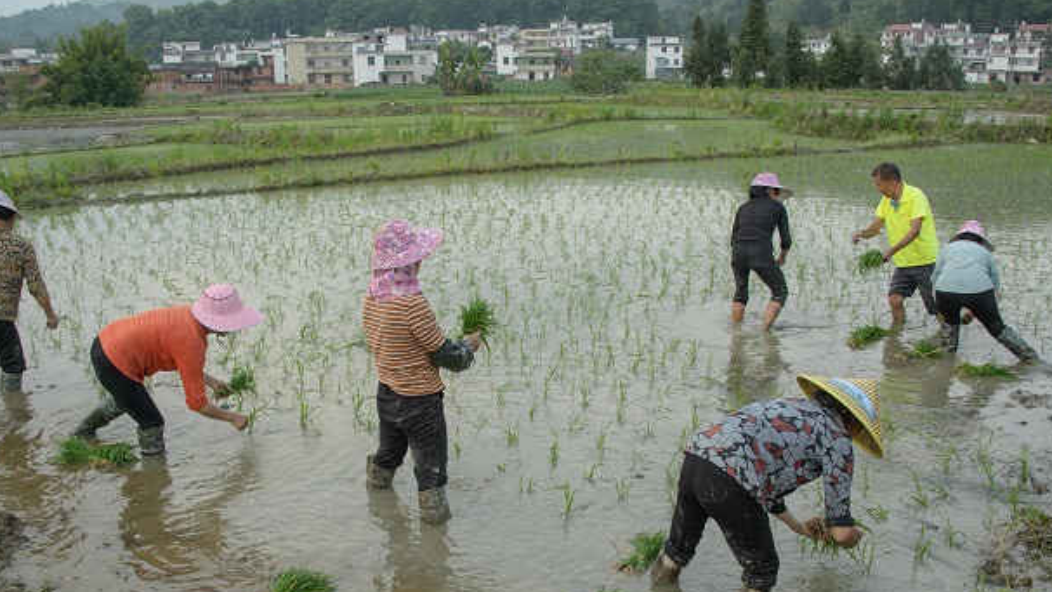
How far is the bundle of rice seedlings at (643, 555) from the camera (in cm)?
402.7
